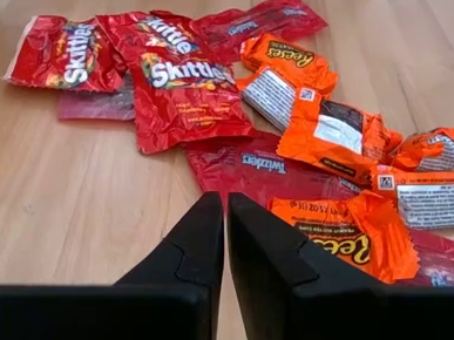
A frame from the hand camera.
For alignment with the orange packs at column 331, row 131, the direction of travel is right.
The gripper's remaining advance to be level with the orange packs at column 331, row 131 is 4.4 in.
